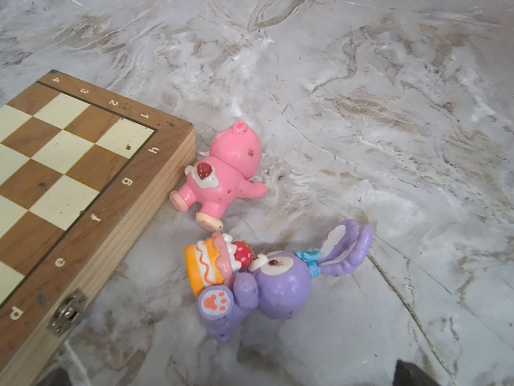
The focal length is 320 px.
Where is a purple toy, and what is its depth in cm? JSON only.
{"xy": [271, 288], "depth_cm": 14.3}
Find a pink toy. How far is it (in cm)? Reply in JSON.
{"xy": [220, 174], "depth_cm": 18.5}
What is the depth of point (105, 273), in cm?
16.6
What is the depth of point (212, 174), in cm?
18.3
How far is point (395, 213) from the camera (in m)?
0.204
